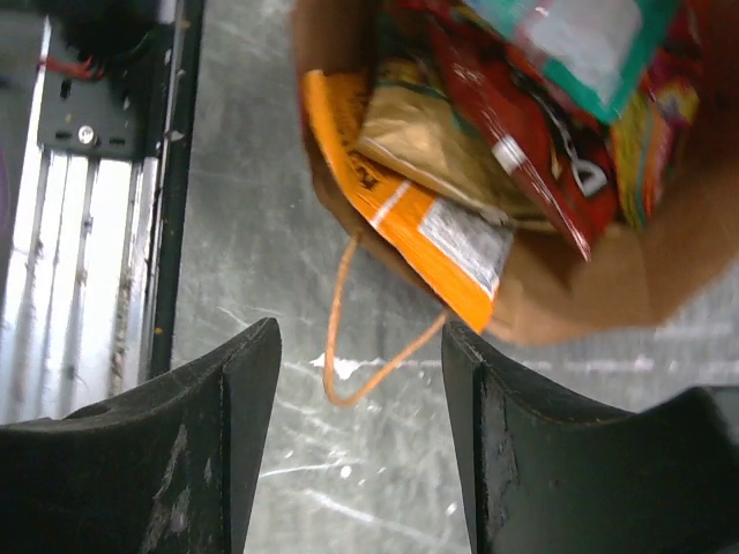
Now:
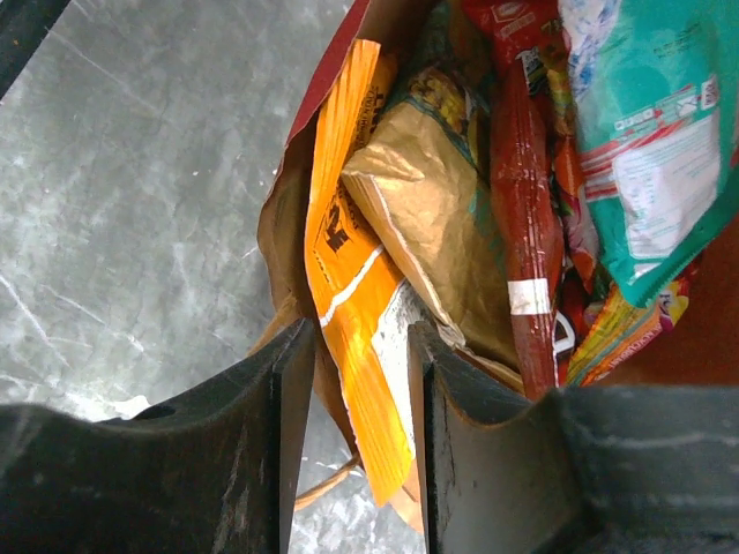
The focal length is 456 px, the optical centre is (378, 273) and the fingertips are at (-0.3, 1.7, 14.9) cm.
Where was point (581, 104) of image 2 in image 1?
[485, 17]
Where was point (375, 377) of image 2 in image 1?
[431, 250]
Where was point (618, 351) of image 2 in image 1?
[650, 164]
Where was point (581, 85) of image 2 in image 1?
[478, 8]
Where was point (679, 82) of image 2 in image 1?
out of view
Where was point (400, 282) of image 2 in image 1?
[435, 197]
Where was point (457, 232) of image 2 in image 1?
[452, 144]
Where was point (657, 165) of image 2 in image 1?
[562, 19]
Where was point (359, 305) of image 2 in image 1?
[400, 212]
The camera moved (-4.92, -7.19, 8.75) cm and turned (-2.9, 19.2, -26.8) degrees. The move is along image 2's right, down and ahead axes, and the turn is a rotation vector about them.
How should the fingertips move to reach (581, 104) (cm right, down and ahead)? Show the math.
Same point in image 1: (485, 17)
Lens distortion: small
Without the rotation = (485, 17) rotated by (2.9, -19.2, 26.8) degrees = (442, 43)
Parallax in x = 442 - 581 = -139 px
Pixels from centre = 442 - 378 = 64 px
Depth = (focal length · move right - pixels from centre · move ahead) / parallax = (456 · (-4.92) - 64 · 8.75) / (-139) = (-2243.52 - 560) / (-139) = -2803.52 / (-139) = 20.2 cm
Right of the camera ≈ 9.1 cm
Down from the camera ≈ -7.6 cm
Offset = (right, down, depth) - fingertips = (9.1, -7.6, 20.2) - (-0.3, 1.7, 14.9) = (9.4, -9.3, 5.3) cm
Is that point where the fingertips would close? no
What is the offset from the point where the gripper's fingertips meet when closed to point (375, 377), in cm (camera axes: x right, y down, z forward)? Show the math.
Same point in image 1: (431, 250)
Lens distortion: small
Without the rotation = (431, 250) rotated by (2.9, -19.2, 26.8) degrees = (292, 218)
Parallax in y = 218 - 377 = -159 px
Pixels from centre = 218 - 273 = -55 px
Depth = (focal length · move down - pixels from centre · move ahead) / parallax = (456 · (-7.19) - (-55) · 8.75) / (-159) = (-3278.64 - (-481.25)) / (-159) = -2797.39 / (-159) = 17.6 cm
Right of the camera = (x - centre x) · depth / focal length = (375 - 378) · 17.6 / 456 = -0.1 cm
Down from the camera = (y - centre y) · depth / focal length = (377 - 273) · 17.6 / 456 = 4.0 cm
Offset = (right, down, depth) - fingertips = (-0.1, 4.0, 17.6) - (-0.3, 1.7, 14.9) = (0.2, 2.3, 2.7) cm
Is that point where the fingertips would close? no
